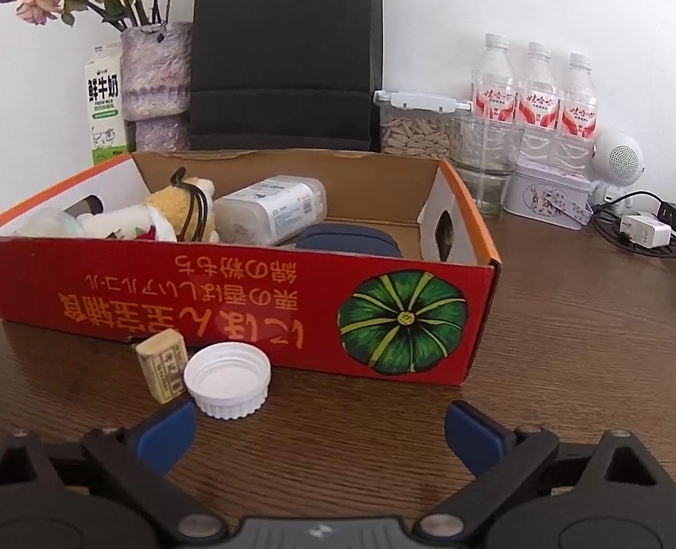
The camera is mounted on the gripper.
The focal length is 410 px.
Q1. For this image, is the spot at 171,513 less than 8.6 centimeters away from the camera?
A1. yes

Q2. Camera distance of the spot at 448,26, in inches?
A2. 19.7 inches

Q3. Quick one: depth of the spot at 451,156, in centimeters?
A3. 46.1 centimeters

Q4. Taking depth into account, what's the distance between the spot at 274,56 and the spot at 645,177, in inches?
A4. 22.9 inches

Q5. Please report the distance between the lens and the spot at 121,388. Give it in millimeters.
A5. 190 millimeters

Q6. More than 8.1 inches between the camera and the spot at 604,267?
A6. yes

